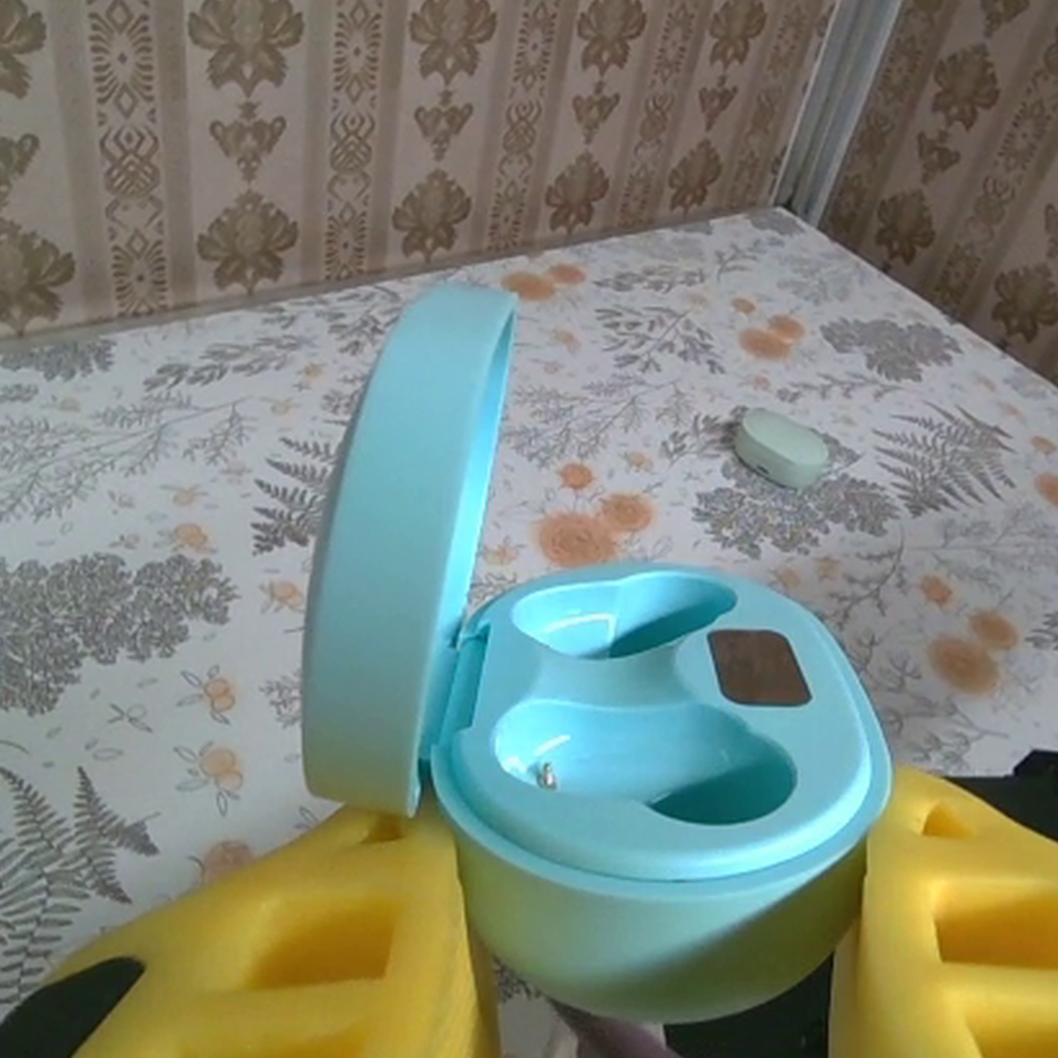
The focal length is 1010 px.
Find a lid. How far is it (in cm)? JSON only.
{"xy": [411, 473], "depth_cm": 6.5}
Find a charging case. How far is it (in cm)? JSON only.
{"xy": [646, 744], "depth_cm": 8.8}
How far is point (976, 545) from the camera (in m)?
0.633
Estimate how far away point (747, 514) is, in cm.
60.2
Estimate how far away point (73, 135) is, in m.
0.551
